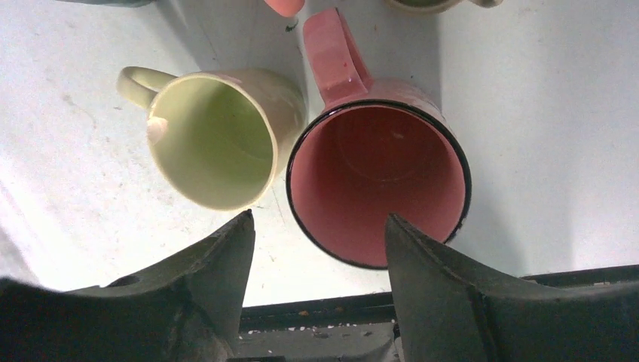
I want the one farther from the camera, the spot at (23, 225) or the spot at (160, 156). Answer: spot at (23, 225)
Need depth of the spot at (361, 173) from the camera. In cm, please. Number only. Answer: 26.9
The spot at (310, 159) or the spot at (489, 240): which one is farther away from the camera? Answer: spot at (489, 240)
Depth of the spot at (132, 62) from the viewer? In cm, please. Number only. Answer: 28.5
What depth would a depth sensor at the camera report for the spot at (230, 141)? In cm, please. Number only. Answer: 27.8
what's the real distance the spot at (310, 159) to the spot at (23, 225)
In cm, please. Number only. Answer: 43.2
